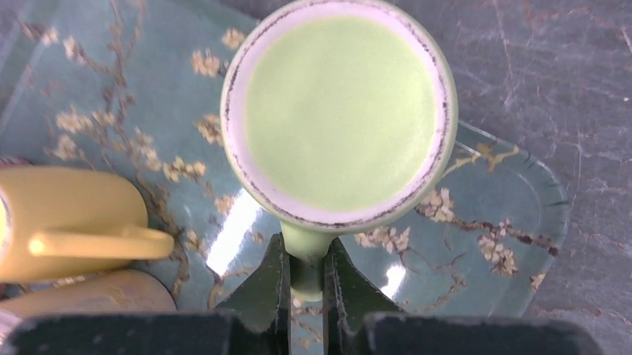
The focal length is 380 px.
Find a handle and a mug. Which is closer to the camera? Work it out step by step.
Handle: pixel (142, 243), depth ≈ 24.9 cm
Mug: pixel (46, 223), depth ≈ 21.6 cm
Comparison: 21.6 < 24.9
Closer to the camera: mug
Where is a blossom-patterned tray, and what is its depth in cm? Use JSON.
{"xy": [101, 94], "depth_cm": 31.2}
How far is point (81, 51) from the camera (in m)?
0.317
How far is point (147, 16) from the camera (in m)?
0.309
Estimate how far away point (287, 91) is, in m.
0.094
